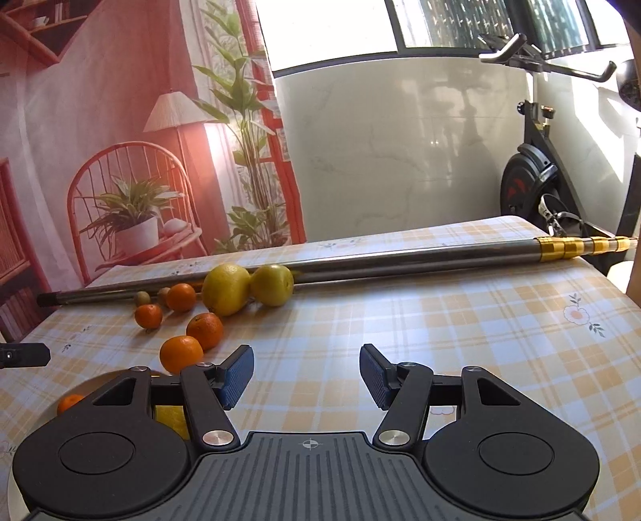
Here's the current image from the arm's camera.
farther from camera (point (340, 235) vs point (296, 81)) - Point (340, 235).
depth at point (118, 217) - 72.3 cm.
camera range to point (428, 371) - 8.9 cm.
